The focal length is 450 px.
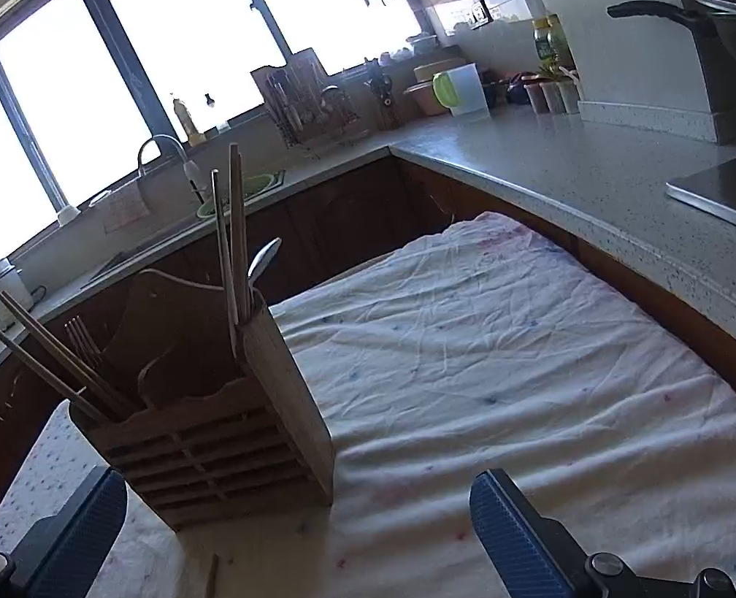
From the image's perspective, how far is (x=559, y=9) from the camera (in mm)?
671

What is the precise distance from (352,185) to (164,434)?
115.2 centimetres

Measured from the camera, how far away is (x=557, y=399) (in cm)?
29.6

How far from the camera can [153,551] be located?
28.4cm

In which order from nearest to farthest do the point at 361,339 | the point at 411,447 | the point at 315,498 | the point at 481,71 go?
1. the point at 315,498
2. the point at 411,447
3. the point at 361,339
4. the point at 481,71

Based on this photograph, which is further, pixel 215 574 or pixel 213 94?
pixel 213 94

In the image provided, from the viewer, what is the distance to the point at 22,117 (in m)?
1.617

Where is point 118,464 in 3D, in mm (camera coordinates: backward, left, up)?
(-268, 175, -116)

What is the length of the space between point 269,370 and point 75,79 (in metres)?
2.194

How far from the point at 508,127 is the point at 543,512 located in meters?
0.897

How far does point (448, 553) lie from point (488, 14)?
161.8 centimetres

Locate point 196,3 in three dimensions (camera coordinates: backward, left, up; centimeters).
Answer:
(-161.9, 70.4, 137.8)

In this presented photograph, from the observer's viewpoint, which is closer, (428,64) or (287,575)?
(287,575)

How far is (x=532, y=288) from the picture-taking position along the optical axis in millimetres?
434

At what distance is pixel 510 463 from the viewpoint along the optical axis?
26.4cm

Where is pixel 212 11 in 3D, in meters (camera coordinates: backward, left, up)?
(-1.651, 0.634, 1.331)

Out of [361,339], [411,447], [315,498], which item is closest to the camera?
[315,498]

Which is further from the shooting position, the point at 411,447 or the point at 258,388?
the point at 411,447

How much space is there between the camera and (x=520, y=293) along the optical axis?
435 mm

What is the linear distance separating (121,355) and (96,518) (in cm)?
25.0

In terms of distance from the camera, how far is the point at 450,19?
161.5 cm

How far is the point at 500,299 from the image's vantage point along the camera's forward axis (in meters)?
0.440

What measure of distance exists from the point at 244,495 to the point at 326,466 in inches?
2.46
